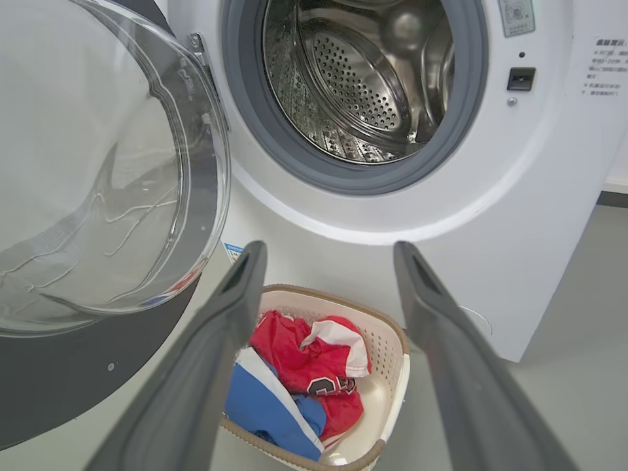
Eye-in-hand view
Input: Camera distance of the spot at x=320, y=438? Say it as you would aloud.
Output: forty-eight centimetres
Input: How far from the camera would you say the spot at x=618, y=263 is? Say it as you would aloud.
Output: seventy centimetres
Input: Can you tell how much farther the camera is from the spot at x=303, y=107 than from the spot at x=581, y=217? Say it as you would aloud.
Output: forty centimetres
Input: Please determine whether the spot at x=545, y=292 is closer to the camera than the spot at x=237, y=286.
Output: no
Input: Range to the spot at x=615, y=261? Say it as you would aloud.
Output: seventy centimetres
